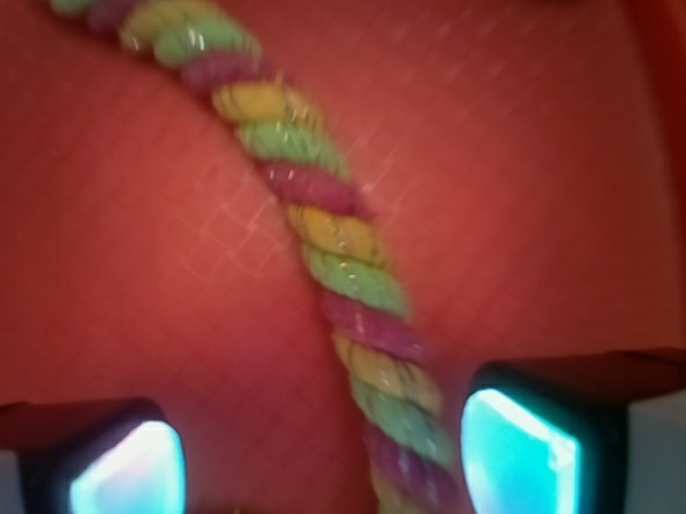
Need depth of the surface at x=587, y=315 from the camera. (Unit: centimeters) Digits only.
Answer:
9.6
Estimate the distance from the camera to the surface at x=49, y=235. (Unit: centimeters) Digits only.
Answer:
8.6
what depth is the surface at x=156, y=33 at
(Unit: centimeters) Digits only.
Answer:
8.2
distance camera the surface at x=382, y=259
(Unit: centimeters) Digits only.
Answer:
8.2
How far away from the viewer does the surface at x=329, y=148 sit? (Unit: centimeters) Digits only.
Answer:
8.5
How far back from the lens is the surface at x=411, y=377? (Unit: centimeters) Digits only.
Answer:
7.9
